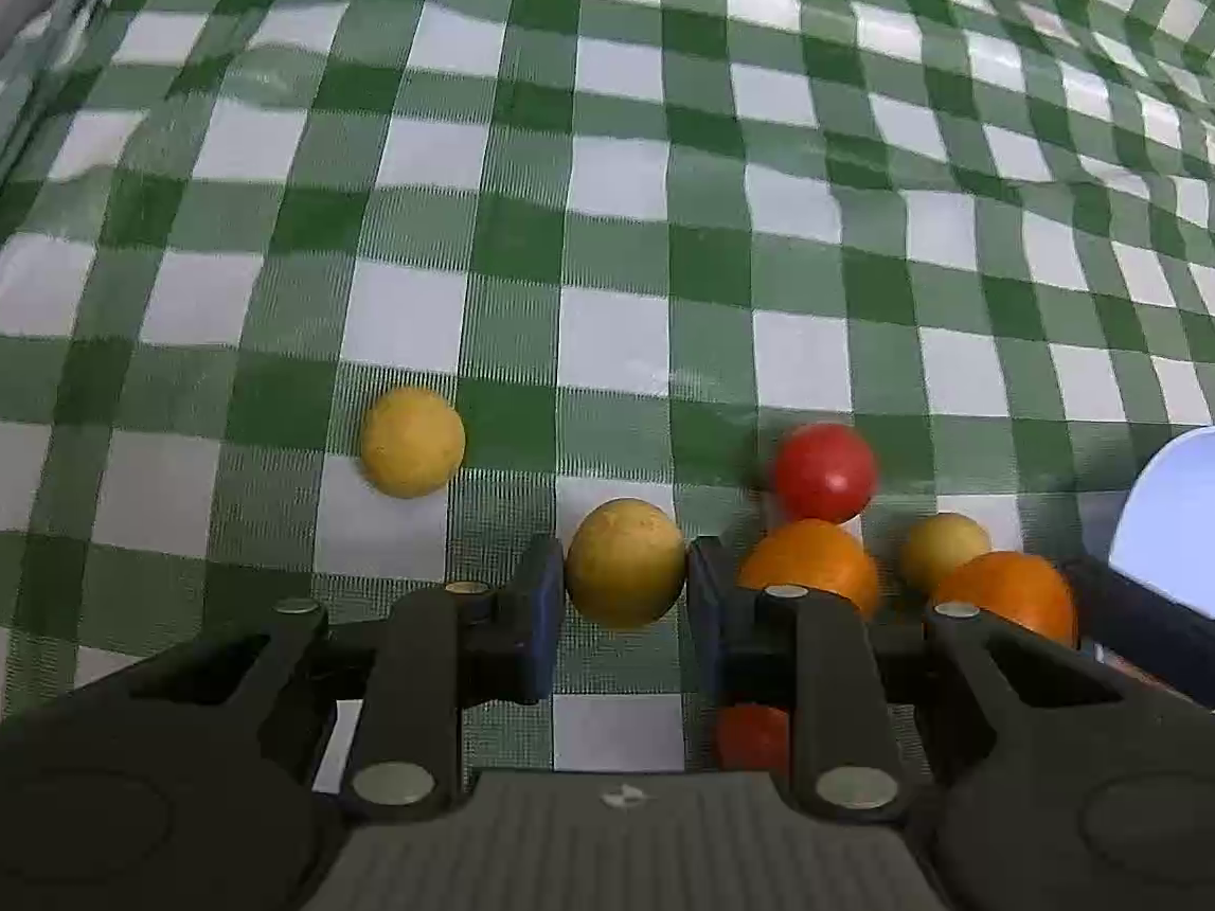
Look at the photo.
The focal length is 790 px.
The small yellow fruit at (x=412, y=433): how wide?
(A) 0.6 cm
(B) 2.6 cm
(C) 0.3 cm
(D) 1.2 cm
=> B
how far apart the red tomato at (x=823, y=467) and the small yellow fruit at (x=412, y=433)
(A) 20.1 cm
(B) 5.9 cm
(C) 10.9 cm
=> C
